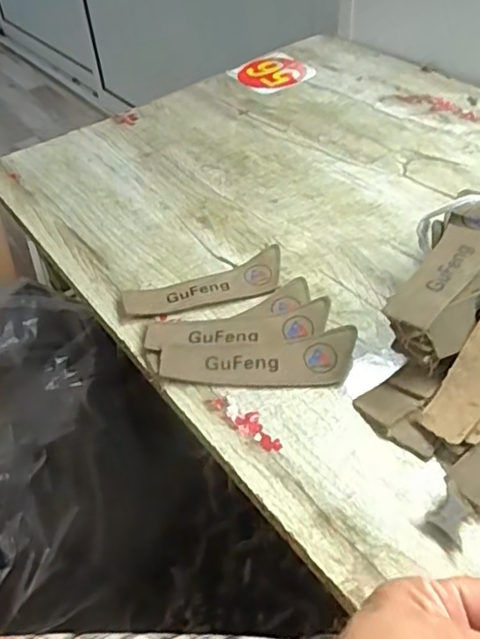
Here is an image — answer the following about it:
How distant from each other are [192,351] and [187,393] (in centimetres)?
4.1

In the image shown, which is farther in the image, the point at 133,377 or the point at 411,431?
the point at 133,377

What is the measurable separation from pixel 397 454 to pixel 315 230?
0.269m

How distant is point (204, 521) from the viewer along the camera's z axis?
2.741 feet

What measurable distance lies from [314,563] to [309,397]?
0.405 feet

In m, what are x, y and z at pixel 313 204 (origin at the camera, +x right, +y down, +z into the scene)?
(0.080, -0.126, 0.654)

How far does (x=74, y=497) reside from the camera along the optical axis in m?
0.763

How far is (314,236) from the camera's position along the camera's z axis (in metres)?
0.612

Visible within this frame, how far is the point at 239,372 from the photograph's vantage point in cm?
47.9

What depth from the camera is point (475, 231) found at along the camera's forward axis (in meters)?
0.488

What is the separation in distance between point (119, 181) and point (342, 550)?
0.496 metres

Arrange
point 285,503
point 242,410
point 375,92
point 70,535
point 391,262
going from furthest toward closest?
point 375,92
point 70,535
point 391,262
point 242,410
point 285,503

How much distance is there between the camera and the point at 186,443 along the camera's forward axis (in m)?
0.880

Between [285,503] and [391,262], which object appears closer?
[285,503]

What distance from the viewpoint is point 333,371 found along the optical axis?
474mm

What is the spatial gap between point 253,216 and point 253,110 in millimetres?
274

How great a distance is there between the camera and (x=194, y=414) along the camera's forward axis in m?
0.461

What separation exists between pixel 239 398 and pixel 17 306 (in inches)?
21.44

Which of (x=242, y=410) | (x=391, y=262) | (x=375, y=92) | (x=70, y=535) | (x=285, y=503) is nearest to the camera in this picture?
(x=285, y=503)

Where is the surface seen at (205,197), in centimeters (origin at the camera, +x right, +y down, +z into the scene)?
(-3.9, -13.7, 66.7)

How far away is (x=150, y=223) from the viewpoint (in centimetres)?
64.4

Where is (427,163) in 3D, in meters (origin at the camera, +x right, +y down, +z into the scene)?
(0.217, -0.182, 0.702)

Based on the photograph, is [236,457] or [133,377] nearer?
[236,457]
